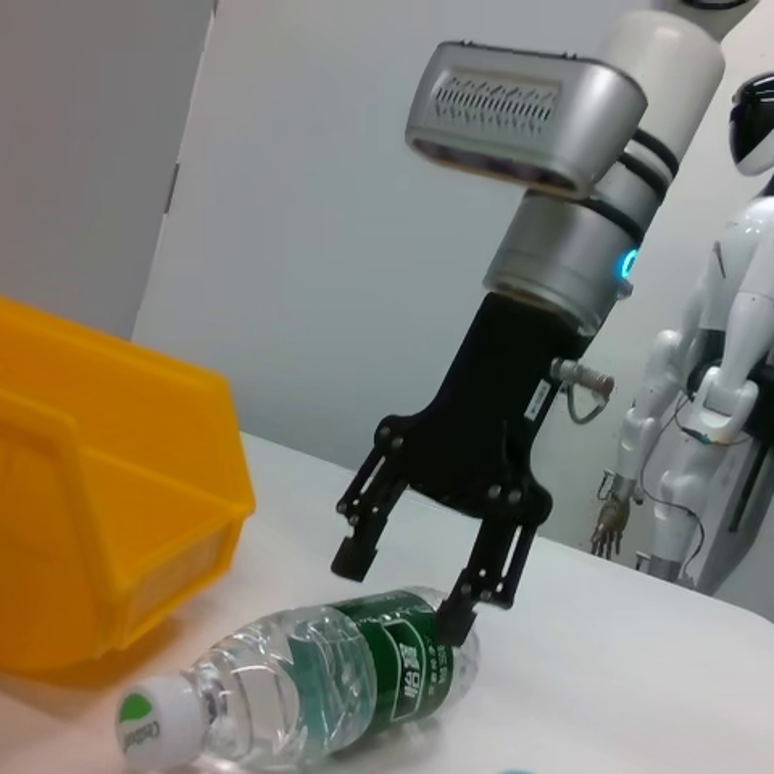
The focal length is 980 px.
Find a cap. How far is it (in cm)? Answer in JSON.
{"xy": [160, 721], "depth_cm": 35.4}
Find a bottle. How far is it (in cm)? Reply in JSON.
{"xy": [307, 681], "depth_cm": 39.1}
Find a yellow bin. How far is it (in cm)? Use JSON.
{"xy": [124, 532], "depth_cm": 51.9}
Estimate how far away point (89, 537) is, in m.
0.387
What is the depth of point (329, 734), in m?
0.398
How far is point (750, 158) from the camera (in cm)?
203.6
